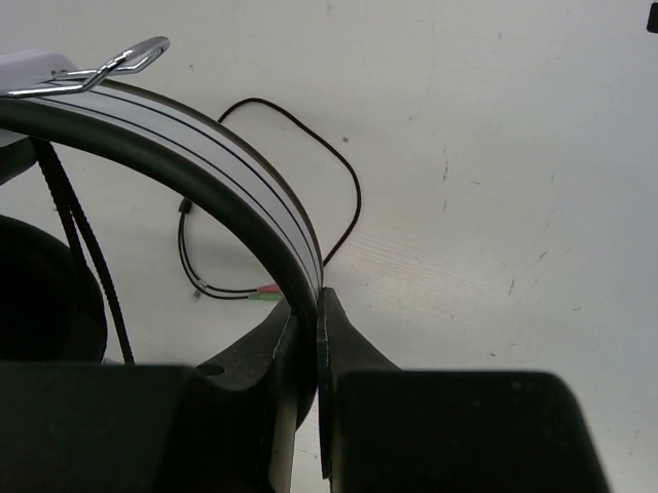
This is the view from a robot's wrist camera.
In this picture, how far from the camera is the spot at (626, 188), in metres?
0.40 m
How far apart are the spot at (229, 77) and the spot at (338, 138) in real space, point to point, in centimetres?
15 cm
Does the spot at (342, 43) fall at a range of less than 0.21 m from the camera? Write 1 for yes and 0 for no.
0
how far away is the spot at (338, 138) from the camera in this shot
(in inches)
17 in
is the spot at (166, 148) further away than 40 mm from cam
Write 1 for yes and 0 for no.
1
